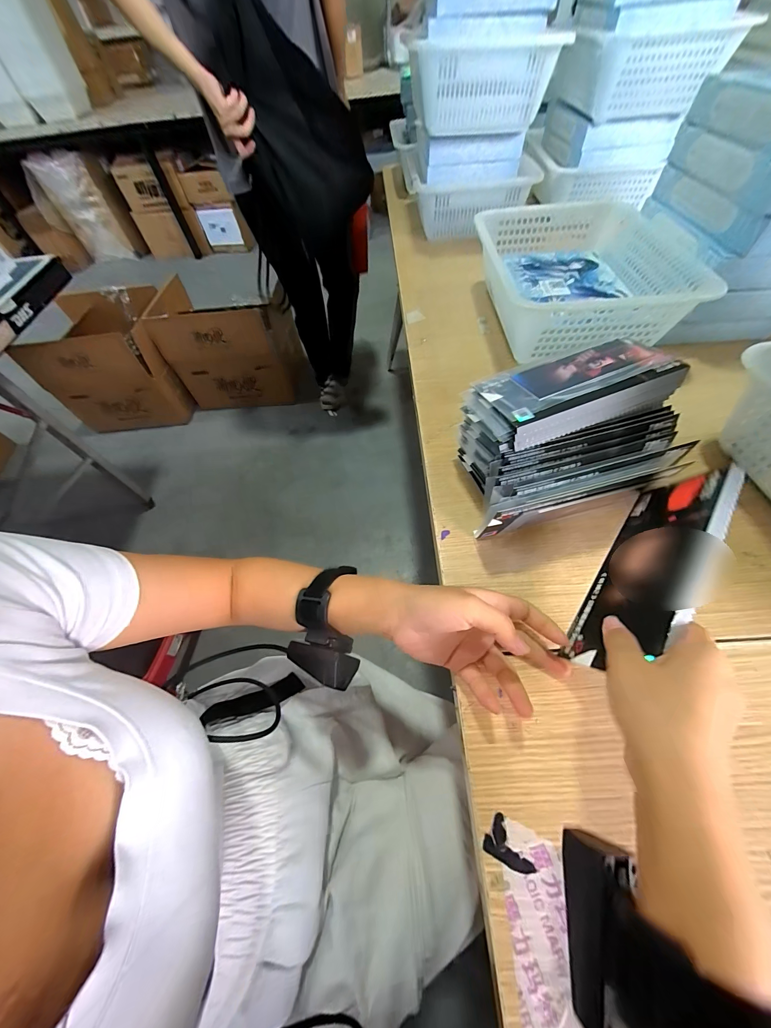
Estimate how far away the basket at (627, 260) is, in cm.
52.5
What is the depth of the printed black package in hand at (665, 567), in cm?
26.0
